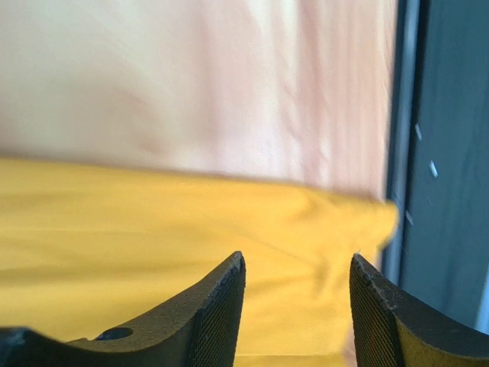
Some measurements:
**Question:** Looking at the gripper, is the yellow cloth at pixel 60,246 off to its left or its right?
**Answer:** Relative to my fingers, the yellow cloth at pixel 60,246 is on my left.

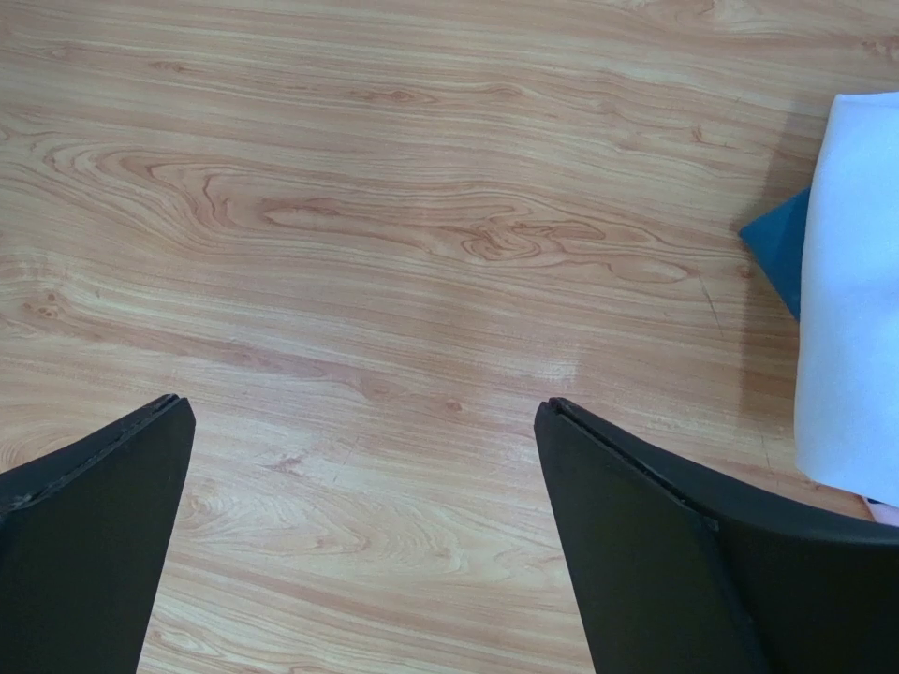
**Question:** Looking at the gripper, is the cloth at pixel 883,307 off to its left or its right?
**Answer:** Relative to my fingers, the cloth at pixel 883,307 is on my right.

